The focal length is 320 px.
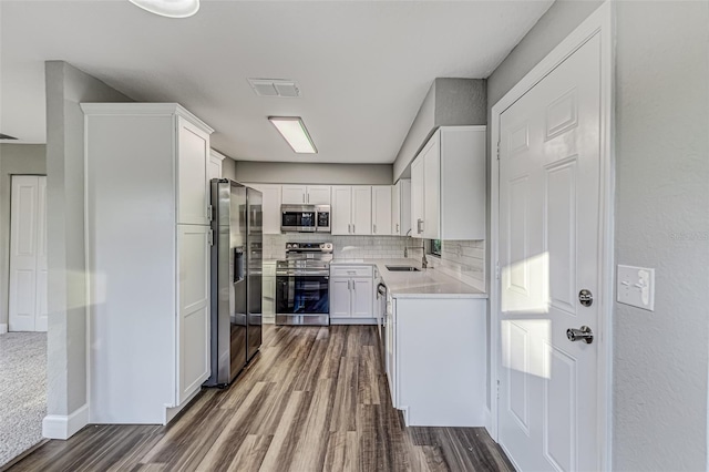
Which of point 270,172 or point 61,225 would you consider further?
point 270,172

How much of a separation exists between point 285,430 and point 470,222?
191 cm

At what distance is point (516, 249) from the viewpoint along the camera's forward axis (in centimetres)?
181

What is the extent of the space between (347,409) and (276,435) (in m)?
0.56

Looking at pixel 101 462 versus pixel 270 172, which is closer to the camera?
pixel 101 462

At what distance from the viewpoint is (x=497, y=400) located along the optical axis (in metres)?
2.03

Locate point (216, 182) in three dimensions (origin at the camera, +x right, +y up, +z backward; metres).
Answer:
(-1.14, 0.44, -2.67)

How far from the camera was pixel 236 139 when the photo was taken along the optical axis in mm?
3719

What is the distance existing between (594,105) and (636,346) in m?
0.86

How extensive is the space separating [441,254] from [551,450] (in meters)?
2.14

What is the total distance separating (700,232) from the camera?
85cm

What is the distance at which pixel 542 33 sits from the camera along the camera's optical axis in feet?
5.26

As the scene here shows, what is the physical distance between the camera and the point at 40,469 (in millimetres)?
1807

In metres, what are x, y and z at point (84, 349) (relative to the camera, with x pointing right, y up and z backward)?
(-1.83, -0.77, -2.19)

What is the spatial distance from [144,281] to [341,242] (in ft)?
10.7

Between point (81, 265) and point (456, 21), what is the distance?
2734mm

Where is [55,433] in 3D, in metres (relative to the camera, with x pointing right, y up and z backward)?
(-1.91, -1.27, -2.07)

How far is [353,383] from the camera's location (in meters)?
2.86

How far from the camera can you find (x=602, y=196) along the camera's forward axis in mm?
1175

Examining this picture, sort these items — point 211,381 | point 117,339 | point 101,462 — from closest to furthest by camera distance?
point 101,462 → point 117,339 → point 211,381

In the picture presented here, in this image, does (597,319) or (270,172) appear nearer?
(597,319)

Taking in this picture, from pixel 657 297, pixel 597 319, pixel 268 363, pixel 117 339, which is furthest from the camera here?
pixel 268 363

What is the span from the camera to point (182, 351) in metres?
2.29
